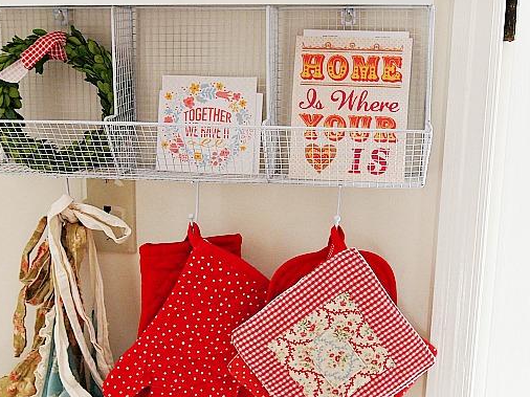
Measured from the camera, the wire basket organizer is one hundred forty-nine centimetres away.
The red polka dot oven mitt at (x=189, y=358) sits one hundred forty-nine centimetres from the camera.
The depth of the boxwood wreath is one hundred forty-five centimetres.
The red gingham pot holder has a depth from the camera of one hundred forty-six centimetres.
